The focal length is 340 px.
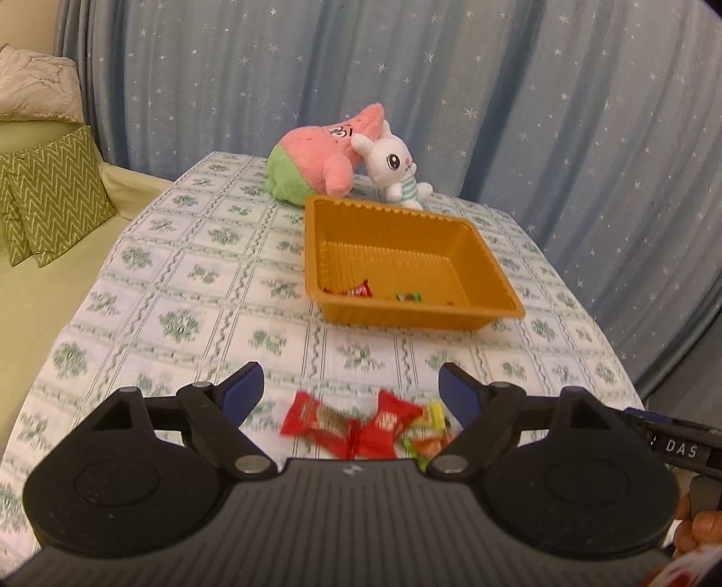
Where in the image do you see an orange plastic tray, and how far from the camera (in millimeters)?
(492,276), 446 millimeters

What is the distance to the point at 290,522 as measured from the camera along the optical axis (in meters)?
0.045

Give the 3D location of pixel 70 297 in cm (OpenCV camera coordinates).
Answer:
(-76.9, 3.1, 68.0)

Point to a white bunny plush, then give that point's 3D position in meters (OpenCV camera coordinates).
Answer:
(393,167), at (0.074, -0.211, 0.572)

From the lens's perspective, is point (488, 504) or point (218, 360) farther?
point (218, 360)

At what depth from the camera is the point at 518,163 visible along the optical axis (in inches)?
31.39

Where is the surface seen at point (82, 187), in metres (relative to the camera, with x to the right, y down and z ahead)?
(-0.905, -0.333, 0.827)

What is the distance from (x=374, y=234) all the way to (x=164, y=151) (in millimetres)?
977

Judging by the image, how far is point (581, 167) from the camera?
75.7cm

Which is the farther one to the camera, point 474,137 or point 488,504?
point 474,137

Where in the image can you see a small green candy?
(409,297)

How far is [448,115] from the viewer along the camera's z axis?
721 mm

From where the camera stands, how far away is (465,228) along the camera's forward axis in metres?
0.519

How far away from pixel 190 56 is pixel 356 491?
116.7 centimetres

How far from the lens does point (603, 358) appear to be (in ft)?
1.464

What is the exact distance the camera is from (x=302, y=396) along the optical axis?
0.272m

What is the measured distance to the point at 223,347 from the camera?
0.326 metres

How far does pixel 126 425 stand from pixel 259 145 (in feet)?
3.232

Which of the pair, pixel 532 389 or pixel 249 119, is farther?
pixel 249 119

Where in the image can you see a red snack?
[359, 289]

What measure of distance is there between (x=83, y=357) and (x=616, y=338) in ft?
5.135
